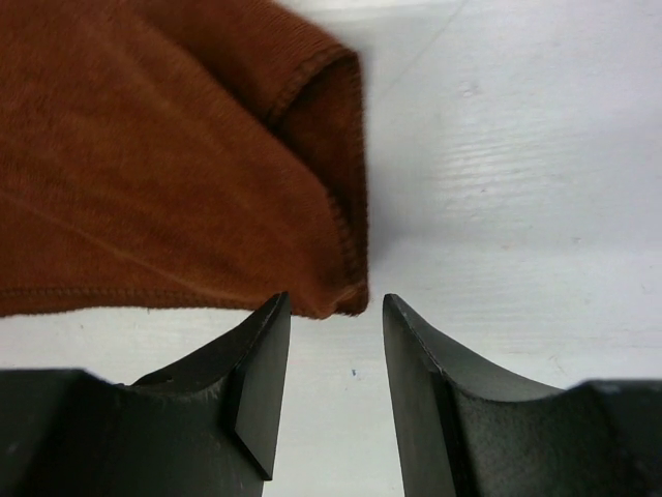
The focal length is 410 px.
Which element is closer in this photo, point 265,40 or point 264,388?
point 264,388

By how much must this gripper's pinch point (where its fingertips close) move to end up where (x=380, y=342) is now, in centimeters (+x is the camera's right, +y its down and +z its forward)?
(2.2, 2.6, 5.6)

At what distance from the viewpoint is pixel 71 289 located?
0.681 ft

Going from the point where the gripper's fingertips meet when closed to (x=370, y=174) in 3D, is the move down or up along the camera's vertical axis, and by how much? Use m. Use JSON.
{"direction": "up", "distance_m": 0.051}

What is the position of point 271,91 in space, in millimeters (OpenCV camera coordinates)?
(-24, -58, 144)

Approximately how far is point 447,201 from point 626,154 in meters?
0.07

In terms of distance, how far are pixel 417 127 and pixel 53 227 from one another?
0.17 metres

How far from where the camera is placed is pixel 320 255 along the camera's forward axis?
167mm

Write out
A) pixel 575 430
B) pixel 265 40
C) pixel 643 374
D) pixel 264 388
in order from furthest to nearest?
pixel 643 374
pixel 265 40
pixel 264 388
pixel 575 430

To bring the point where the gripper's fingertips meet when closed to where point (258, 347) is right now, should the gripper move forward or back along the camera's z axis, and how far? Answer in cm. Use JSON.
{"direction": "back", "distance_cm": 5.6}

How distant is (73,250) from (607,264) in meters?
0.24

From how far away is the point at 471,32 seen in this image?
0.14 m

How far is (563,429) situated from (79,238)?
0.695 feet

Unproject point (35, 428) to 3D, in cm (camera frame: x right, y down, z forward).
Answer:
(-2.4, 1.4, 3.2)

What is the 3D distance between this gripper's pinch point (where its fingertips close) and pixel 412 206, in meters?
0.05

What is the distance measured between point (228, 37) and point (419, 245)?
109 mm

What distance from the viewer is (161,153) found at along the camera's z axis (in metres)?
0.16

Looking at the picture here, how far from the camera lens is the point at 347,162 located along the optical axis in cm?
16.1

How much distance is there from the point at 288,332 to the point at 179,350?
112 mm

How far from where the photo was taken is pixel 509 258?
0.17 m

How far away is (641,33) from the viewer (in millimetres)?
132

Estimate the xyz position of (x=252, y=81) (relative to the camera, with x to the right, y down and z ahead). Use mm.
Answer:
(-31, -61, 143)

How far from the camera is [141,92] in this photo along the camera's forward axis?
15.1cm

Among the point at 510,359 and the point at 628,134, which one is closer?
the point at 628,134

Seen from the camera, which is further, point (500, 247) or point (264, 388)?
point (500, 247)

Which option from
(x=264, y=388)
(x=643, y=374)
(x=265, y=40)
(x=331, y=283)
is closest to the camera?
(x=264, y=388)

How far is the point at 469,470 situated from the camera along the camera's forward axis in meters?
0.06
